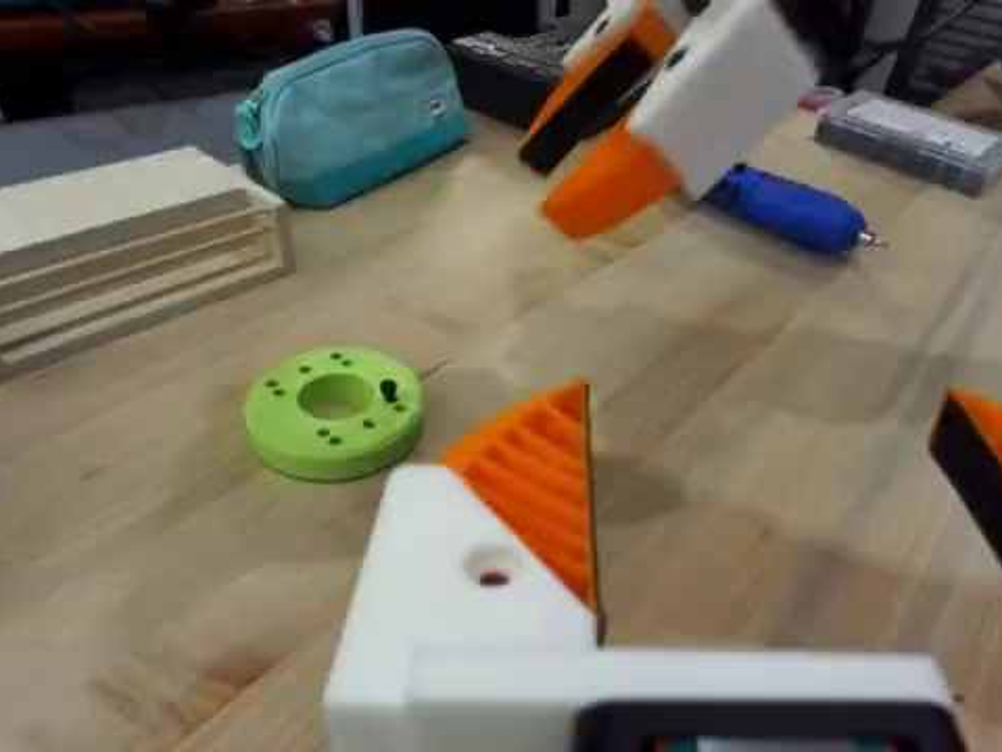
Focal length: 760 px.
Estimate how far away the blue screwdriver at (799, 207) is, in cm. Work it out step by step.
Physical size ≈ 4.7 cm
Endpoints: (785, 240), (809, 186)
Size in the image = √((809 − 785)² + (240 − 186)²) = 59 px
Distance from the camera = focal length × physical size / size in the image = 760 × 4.7 / 59 = 60.5 cm
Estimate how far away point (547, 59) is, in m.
0.76
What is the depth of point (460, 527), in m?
0.14
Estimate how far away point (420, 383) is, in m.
0.44
